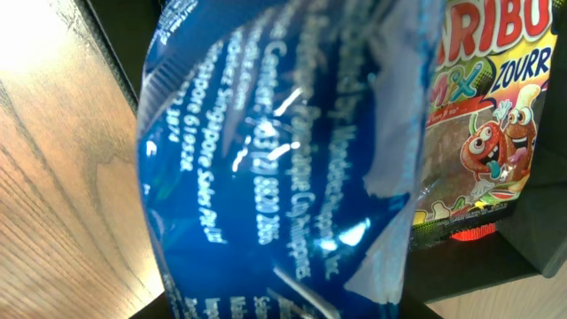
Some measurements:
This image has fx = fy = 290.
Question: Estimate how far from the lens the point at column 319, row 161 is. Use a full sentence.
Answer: The camera is separated from the point at column 319, row 161 by 5.8 cm.

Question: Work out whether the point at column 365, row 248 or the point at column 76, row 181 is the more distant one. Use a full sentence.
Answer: Checking the point at column 365, row 248 against the point at column 76, row 181, the farther from the camera turns out to be the point at column 76, row 181.

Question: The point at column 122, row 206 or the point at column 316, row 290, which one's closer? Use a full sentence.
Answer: Weighing the point at column 316, row 290 against the point at column 122, row 206 for camera distance, the nearer is the point at column 316, row 290.

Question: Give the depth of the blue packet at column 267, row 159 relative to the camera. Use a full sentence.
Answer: Seen from the camera, the blue packet at column 267, row 159 lies at a depth of 5.7 cm.

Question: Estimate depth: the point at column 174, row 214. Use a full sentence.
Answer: Looking through the camera, the point at column 174, row 214 is about 6.0 cm away.

